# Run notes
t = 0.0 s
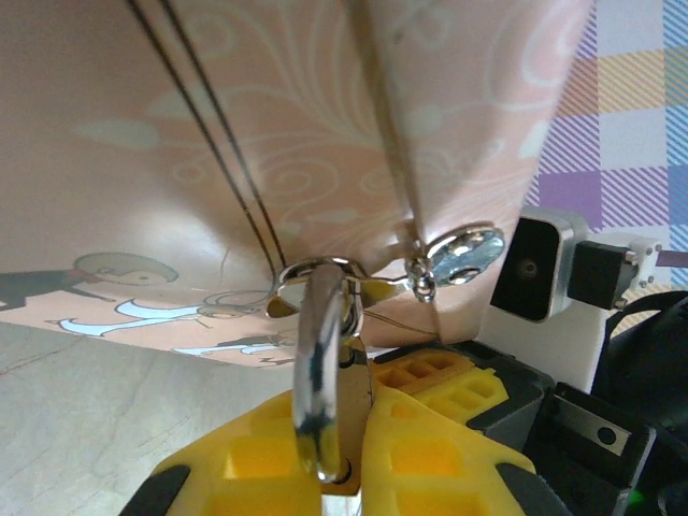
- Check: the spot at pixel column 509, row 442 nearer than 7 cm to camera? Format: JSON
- {"result": false}
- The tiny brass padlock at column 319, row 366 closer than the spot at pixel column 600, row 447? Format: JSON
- {"result": true}
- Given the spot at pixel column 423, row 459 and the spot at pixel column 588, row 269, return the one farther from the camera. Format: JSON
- {"result": "spot at pixel column 588, row 269"}
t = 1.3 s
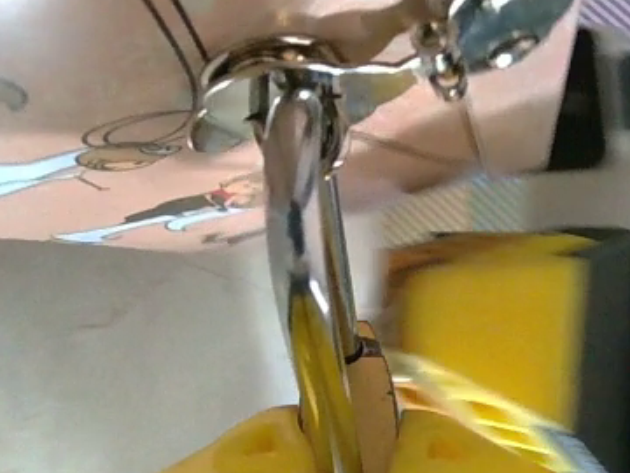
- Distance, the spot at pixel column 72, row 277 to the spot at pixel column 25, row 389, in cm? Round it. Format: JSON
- {"result_cm": 3}
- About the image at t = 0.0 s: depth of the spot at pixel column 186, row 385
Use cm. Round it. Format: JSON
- {"result_cm": 18}
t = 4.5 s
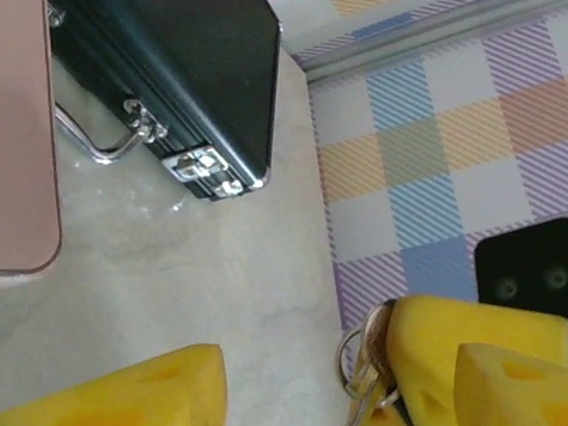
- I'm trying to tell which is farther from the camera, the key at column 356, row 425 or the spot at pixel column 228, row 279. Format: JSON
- {"result": "spot at pixel column 228, row 279"}
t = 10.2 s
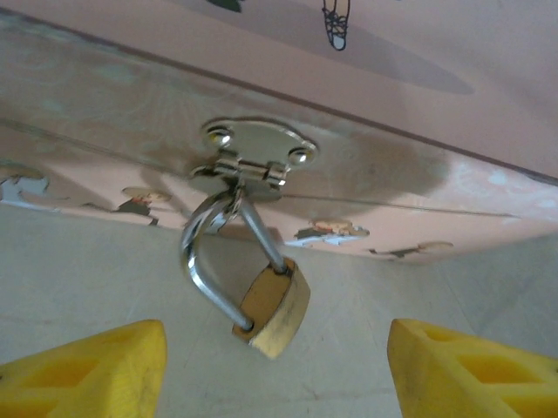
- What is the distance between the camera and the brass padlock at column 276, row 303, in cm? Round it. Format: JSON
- {"result_cm": 11}
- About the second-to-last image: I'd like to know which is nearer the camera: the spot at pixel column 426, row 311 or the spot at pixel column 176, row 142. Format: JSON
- {"result": "spot at pixel column 426, row 311"}
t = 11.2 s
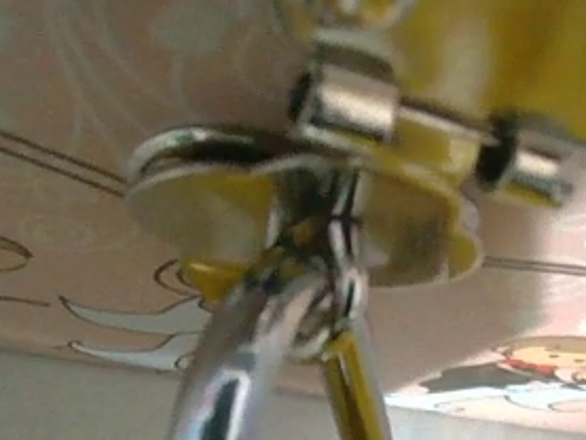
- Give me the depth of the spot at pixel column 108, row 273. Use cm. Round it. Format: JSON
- {"result_cm": 7}
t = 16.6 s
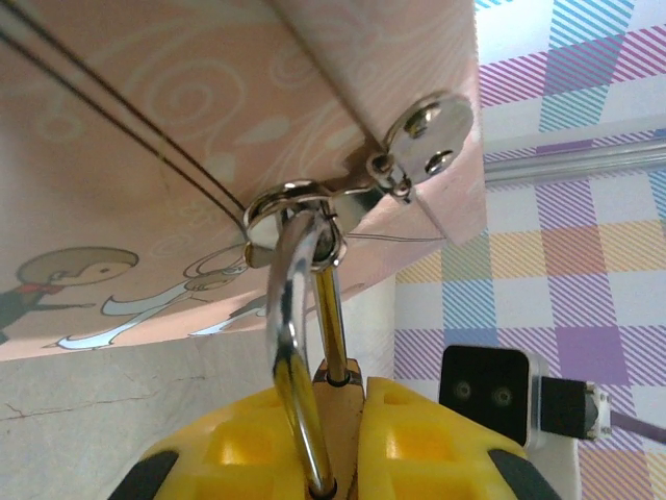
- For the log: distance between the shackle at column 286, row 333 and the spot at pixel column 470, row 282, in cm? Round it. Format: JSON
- {"result_cm": 73}
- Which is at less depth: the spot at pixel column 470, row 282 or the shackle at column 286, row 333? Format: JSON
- {"result": "shackle at column 286, row 333"}
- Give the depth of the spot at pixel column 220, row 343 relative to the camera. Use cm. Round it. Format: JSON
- {"result_cm": 24}
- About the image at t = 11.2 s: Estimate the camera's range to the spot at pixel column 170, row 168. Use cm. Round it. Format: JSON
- {"result_cm": 5}
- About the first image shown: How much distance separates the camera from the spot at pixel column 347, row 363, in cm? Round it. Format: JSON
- {"result_cm": 9}
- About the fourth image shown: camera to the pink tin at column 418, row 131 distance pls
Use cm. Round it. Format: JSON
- {"result_cm": 7}
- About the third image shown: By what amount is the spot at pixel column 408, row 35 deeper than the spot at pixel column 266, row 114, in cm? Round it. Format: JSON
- {"result_cm": 33}
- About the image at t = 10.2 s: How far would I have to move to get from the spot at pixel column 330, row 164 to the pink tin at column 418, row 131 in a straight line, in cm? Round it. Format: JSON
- {"result_cm": 2}
